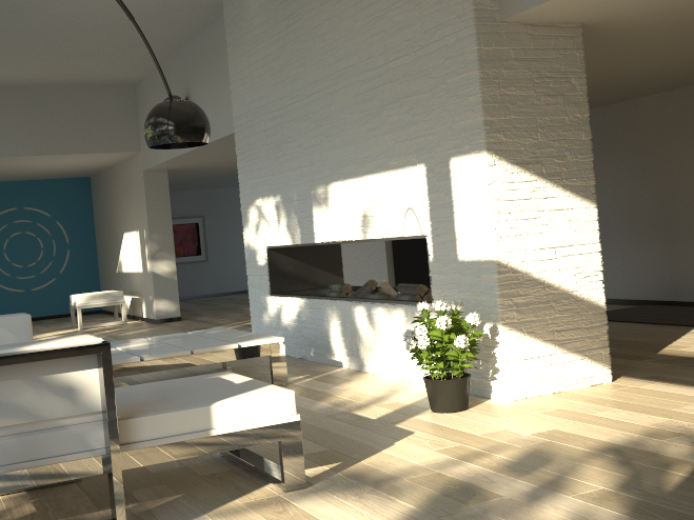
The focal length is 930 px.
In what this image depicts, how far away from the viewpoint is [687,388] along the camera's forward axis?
477cm

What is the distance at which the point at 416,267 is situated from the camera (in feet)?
34.1

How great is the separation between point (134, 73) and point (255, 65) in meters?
3.95

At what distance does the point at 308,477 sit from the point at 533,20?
2679 mm

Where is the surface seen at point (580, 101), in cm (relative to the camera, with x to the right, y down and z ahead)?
(126, -86, 506)

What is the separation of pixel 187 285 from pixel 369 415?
12.2 m

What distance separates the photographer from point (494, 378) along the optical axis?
489 centimetres

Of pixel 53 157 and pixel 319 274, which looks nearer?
pixel 319 274

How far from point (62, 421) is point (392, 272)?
727 centimetres

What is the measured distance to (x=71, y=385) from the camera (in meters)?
3.11

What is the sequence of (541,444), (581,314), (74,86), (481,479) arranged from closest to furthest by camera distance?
(481,479), (541,444), (581,314), (74,86)

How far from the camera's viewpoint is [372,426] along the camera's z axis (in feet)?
14.7

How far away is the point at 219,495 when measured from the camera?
3491mm

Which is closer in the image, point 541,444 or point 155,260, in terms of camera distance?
point 541,444

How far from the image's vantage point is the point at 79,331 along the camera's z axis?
11.7 m

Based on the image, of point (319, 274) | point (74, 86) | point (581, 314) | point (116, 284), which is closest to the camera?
point (581, 314)

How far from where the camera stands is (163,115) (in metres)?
3.84

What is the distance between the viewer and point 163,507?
338cm

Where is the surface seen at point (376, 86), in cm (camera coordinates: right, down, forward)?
(18, -107, 574)

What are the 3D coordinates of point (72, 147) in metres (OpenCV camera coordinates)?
(-3.38, -1.38, 11.37)

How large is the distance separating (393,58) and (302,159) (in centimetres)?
154

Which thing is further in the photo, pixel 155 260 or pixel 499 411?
pixel 155 260

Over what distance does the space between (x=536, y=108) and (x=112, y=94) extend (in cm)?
786
